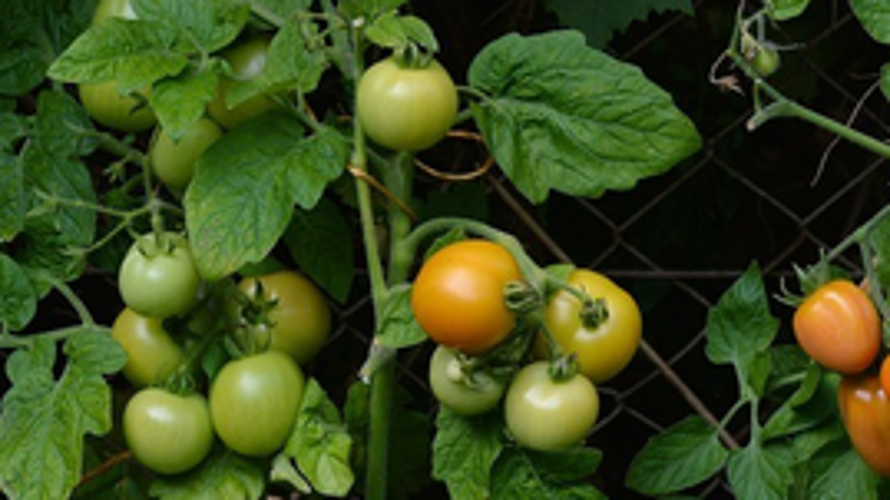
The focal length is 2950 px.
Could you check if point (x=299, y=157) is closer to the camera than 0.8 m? no
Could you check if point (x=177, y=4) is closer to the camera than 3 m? yes
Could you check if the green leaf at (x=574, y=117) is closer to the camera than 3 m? yes
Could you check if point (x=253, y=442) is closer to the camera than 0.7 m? no
